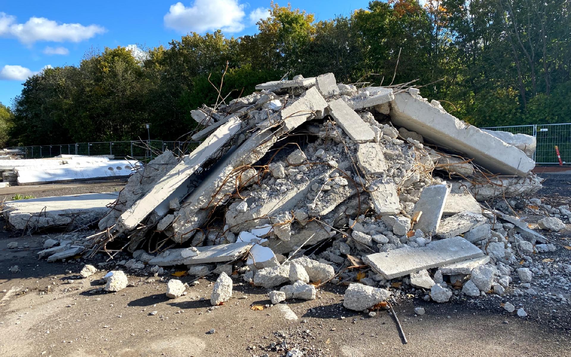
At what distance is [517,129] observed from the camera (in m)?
14.5

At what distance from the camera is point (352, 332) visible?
3.07 metres

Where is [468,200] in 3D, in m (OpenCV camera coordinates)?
(2.76, 0.33, 5.65)

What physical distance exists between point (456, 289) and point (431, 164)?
8.60ft

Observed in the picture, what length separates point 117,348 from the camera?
116 inches

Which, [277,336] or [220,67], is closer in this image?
[277,336]

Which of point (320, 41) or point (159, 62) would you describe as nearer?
point (320, 41)

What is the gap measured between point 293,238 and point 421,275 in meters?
1.56

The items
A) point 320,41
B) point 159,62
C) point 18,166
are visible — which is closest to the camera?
point 18,166

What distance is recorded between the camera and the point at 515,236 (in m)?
4.90

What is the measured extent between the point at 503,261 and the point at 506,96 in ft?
48.5

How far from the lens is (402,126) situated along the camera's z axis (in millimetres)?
6680

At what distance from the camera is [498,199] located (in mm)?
6871

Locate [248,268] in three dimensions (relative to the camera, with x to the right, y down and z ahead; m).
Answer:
(-0.43, 1.03, 4.32)

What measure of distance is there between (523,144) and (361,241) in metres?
4.83

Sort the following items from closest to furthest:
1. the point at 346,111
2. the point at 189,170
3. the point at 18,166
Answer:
the point at 189,170, the point at 346,111, the point at 18,166

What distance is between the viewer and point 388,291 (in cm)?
366

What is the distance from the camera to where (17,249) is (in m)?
5.78

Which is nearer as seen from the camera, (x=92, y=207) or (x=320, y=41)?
(x=92, y=207)

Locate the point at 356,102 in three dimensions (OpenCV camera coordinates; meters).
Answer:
(1.15, -1.22, 6.06)

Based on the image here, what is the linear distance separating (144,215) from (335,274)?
237cm

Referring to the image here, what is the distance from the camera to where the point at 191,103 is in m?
20.7

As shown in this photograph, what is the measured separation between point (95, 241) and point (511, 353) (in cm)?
476
